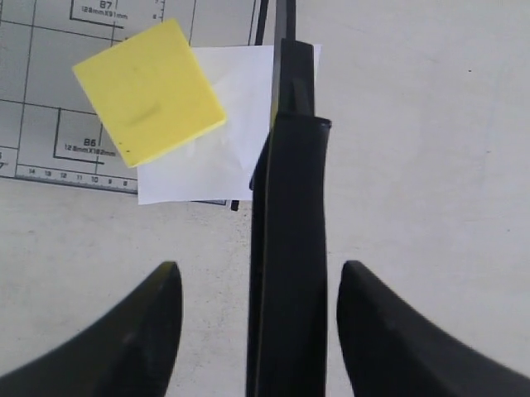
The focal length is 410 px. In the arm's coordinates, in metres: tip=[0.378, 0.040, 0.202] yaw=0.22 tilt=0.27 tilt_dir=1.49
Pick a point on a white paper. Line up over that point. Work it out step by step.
White paper: at (224, 158)
Where the gripper would land: (261, 288)
Error right in the image ≈ -0.010 m
Error up in the image ≈ 0.031 m
Image right, in the arm's axes = (cos(yaw), sin(yaw)) = (cos(0.22), sin(0.22)) = (0.976, 0.218)
Image up, in the arm's axes = (-sin(yaw), cos(yaw)) = (-0.218, 0.976)
Move = error right · image right + error up · image up = -0.010 · (0.976, 0.218) + 0.031 · (-0.218, 0.976) = (-0.017, 0.028) m
New position = tip + move = (0.378, 0.040) + (-0.017, 0.028) = (0.361, 0.068) m
Distance to move = √((-0.017)² + 0.028²) = 0.033 m
Lined up to begin with (within 0.02 m)? 0.033 ≥ 0.02, so no
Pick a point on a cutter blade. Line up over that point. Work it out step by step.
Cutter blade: at (290, 249)
Where the gripper would land: (261, 288)
Error right in the image ≈ 0.006 m
Error up in the image ≈ 0.015 m
Image right, in the arm's axes = (cos(yaw), sin(yaw)) = (cos(0.22), sin(0.22)) = (0.976, 0.218)
Image up, in the arm's axes = (-sin(yaw), cos(yaw)) = (-0.218, 0.976)
Move = error right · image right + error up · image up = 0.006 · (0.976, 0.218) + 0.015 · (-0.218, 0.976) = (0.003, 0.016) m
New position = tip + move = (0.378, 0.040) + (0.003, 0.016) = (0.381, 0.056) m
Distance to move = √(0.003² + 0.016²) = 0.016 m
Lined up to begin with (within 0.02 m)? 0.016 < 0.02, so yes
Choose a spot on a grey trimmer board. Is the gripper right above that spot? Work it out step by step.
Grey trimmer board: at (50, 99)
Where the gripper would land: (261, 288)
Error right in the image ≈ -0.125 m
Error up in the image ≈ 0.067 m
Image right, in the arm's axes = (cos(yaw), sin(yaw)) = (cos(0.22), sin(0.22)) = (0.976, 0.218)
Image up, in the arm's axes = (-sin(yaw), cos(yaw)) = (-0.218, 0.976)
Move = error right · image right + error up · image up = -0.125 · (0.976, 0.218) + 0.067 · (-0.218, 0.976) = (-0.137, 0.038) m
New position = tip + move = (0.378, 0.040) + (-0.137, 0.038) = (0.241, 0.078) m
Distance to move = √((-0.137)² + 0.038²) = 0.142 m
Lined up (within 0.02 m)? 0.142 ≥ 0.02, so no
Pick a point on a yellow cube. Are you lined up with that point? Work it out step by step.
Yellow cube: at (150, 92)
Where the gripper would land: (261, 288)
Error right in the image ≈ -0.051 m
Error up in the image ≈ 0.068 m
Image right, in the arm's axes = (cos(yaw), sin(yaw)) = (cos(0.22), sin(0.22)) = (0.976, 0.218)
Image up, in the arm's axes = (-sin(yaw), cos(yaw)) = (-0.218, 0.976)
Move = error right · image right + error up · image up = -0.051 · (0.976, 0.218) + 0.068 · (-0.218, 0.976) = (-0.065, 0.055) m
New position = tip + move = (0.378, 0.040) + (-0.065, 0.055) = (0.313, 0.095) m
Distance to move = √((-0.065)² + 0.055²) = 0.085 m
Lined up (within 0.02 m)? 0.085 ≥ 0.02, so no
